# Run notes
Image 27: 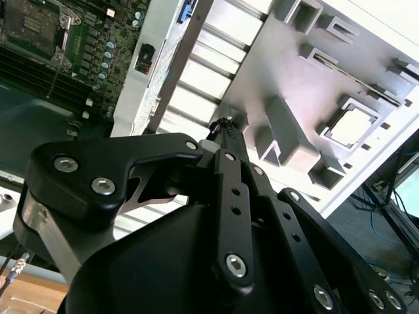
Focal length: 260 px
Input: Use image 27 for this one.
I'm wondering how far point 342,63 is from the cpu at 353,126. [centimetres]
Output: 8.7
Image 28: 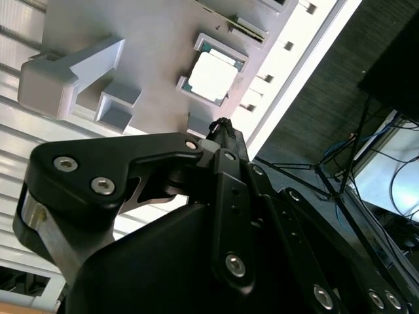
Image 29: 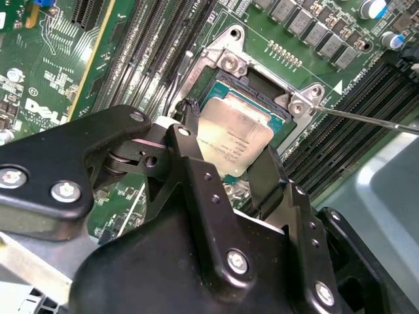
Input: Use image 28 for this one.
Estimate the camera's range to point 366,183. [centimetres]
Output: 127.9
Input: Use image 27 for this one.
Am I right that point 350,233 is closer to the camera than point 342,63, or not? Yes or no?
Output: No.
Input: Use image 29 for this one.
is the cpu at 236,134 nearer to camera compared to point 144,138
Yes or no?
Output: No.
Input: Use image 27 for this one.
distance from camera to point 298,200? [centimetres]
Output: 11.9
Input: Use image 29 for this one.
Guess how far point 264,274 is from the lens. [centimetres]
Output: 7.3
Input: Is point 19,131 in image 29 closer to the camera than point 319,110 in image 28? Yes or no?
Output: Yes.
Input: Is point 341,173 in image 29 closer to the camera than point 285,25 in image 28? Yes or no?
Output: Yes.
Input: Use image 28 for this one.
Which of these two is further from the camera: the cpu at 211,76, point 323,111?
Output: point 323,111
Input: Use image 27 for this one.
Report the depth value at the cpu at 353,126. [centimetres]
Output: 35.6
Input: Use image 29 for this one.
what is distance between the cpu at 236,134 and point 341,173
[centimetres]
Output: 8.1
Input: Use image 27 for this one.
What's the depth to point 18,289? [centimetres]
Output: 81.7
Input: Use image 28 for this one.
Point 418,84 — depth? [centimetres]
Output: 89.2
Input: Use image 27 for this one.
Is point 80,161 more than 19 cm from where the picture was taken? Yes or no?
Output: No.
